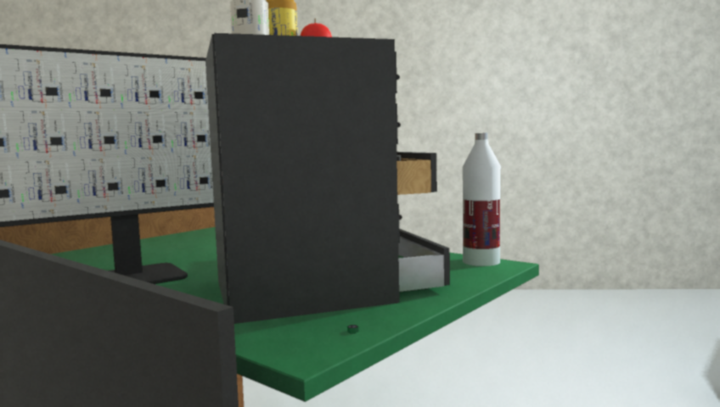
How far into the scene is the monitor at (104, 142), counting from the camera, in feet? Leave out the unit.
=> 3.8
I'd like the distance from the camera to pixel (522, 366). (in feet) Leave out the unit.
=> 8.6
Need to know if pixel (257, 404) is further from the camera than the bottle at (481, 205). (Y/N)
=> Y
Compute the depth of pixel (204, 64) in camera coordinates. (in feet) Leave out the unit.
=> 4.2
